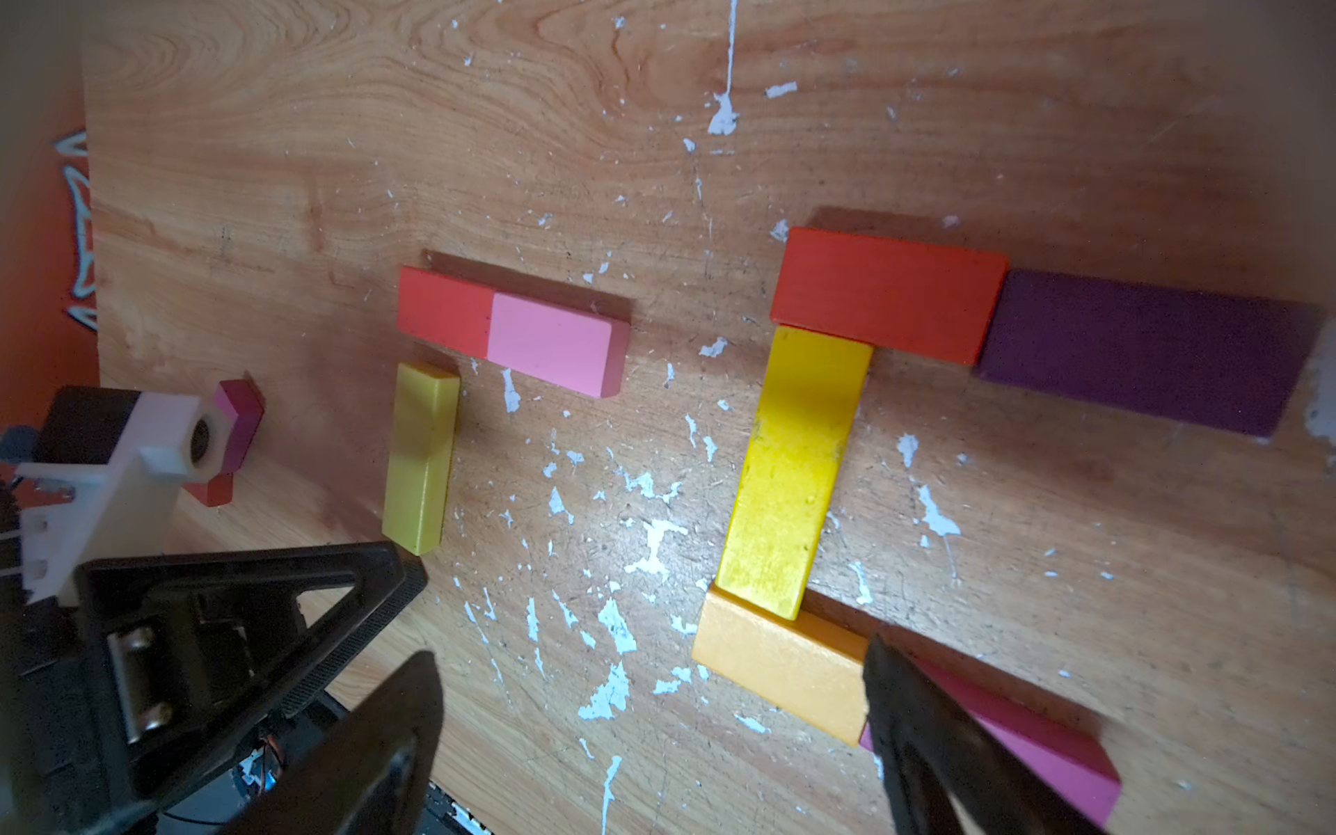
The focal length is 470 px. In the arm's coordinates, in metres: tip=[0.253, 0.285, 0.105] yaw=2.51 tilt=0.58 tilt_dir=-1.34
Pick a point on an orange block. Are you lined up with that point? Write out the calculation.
Orange block: pixel (781, 664)
Going straight down, the gripper lands at: (754, 544)
Offset right in the picture: about 0.011 m
Offset up in the picture: about -0.038 m
Picture right, in the arm's axes = (cos(yaw), sin(yaw)) = (cos(2.51), sin(2.51)) = (-0.807, 0.590)
Picture up, in the arm's axes = (-sin(yaw), cos(yaw)) = (-0.590, -0.807)
Move = offset right * picture right + offset up * picture up = 0.011 * (-0.807, 0.590) + (-0.038) * (-0.590, -0.807) = (0.014, 0.037) m
Target = tip + move = (0.253, 0.285) + (0.014, 0.037) = (0.267, 0.322) m
Distance to move = sqrt(0.014^2 + 0.037^2) = 0.040 m
Lined up (within 0.02 m)? 0.040 >= 0.02, so no
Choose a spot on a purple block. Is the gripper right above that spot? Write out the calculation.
Purple block: pixel (1151, 350)
Going straight down, the gripper lands at: (754, 544)
Offset right in the picture: about 0.096 m
Offset up in the picture: about 0.062 m
Picture right, in the arm's axes = (cos(yaw), sin(yaw)) = (cos(2.51), sin(2.51)) = (-0.807, 0.590)
Picture up, in the arm's axes = (-sin(yaw), cos(yaw)) = (-0.590, -0.807)
Move = offset right * picture right + offset up * picture up = 0.096 * (-0.807, 0.590) + 0.062 * (-0.590, -0.807) = (-0.114, 0.007) m
Target = tip + move = (0.253, 0.285) + (-0.114, 0.007) = (0.139, 0.292) m
Distance to move = sqrt((-0.114)^2 + 0.007^2) = 0.114 m
Lined up (within 0.02 m)? 0.114 >= 0.02, so no
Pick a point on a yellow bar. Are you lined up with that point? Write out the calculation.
Yellow bar: pixel (799, 470)
Going straight down, the gripper lands at: (754, 544)
Offset right in the picture: about 0.013 m
Offset up in the picture: about 0.026 m
Picture right, in the arm's axes = (cos(yaw), sin(yaw)) = (cos(2.51), sin(2.51)) = (-0.807, 0.590)
Picture up, in the arm's axes = (-sin(yaw), cos(yaw)) = (-0.590, -0.807)
Move = offset right * picture right + offset up * picture up = 0.013 * (-0.807, 0.590) + 0.026 * (-0.590, -0.807) = (-0.026, -0.013) m
Target = tip + move = (0.253, 0.285) + (-0.026, -0.013) = (0.227, 0.272) m
Distance to move = sqrt((-0.026)^2 + (-0.013)^2) = 0.029 m
Lined up (within 0.02 m)? 0.029 >= 0.02, so no
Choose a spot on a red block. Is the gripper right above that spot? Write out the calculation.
Red block: pixel (888, 291)
Going straight down, the gripper lands at: (754, 544)
Offset right in the picture: about 0.037 m
Offset up in the picture: about 0.078 m
Picture right, in the arm's axes = (cos(yaw), sin(yaw)) = (cos(2.51), sin(2.51)) = (-0.807, 0.590)
Picture up, in the arm's axes = (-sin(yaw), cos(yaw)) = (-0.590, -0.807)
Move = offset right * picture right + offset up * picture up = 0.037 * (-0.807, 0.590) + 0.078 * (-0.590, -0.807) = (-0.076, -0.041) m
Target = tip + move = (0.253, 0.285) + (-0.076, -0.041) = (0.177, 0.244) m
Distance to move = sqrt((-0.076)^2 + (-0.041)^2) = 0.086 m
Lined up (within 0.02 m)? 0.086 >= 0.02, so no
